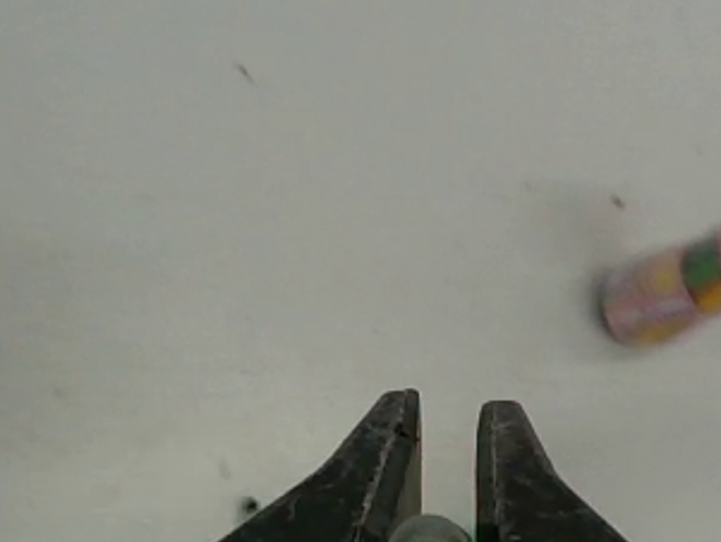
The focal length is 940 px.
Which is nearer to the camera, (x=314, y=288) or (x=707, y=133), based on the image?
(x=314, y=288)

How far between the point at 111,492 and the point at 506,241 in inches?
8.57

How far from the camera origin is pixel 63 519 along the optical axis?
0.365m

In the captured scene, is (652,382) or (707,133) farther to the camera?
(707,133)

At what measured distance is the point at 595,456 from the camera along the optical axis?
1.480 ft

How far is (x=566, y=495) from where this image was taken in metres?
0.099

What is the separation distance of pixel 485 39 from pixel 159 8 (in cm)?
16.6

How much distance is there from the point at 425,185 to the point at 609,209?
0.109 m

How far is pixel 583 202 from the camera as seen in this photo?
0.492 meters

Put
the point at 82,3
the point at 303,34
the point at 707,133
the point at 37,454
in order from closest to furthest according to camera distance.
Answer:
the point at 37,454
the point at 82,3
the point at 303,34
the point at 707,133

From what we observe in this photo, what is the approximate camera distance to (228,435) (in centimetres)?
39.5

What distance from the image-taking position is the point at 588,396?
46.0 centimetres

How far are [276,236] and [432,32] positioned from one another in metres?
0.144

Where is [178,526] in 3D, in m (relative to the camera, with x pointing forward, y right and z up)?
(0.378, -0.071, -0.101)

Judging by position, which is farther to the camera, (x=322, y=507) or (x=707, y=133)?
(x=707, y=133)

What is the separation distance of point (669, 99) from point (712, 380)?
166 millimetres

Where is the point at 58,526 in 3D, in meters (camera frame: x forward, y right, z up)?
(0.364, -0.111, -0.096)

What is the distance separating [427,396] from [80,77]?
0.202 m

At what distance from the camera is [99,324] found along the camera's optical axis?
0.390 meters

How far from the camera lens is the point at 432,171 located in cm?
46.4

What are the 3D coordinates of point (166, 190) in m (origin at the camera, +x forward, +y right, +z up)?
(0.415, -0.081, 0.034)

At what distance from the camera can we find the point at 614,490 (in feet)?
1.475

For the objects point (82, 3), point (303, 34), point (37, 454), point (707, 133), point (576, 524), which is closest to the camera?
point (576, 524)
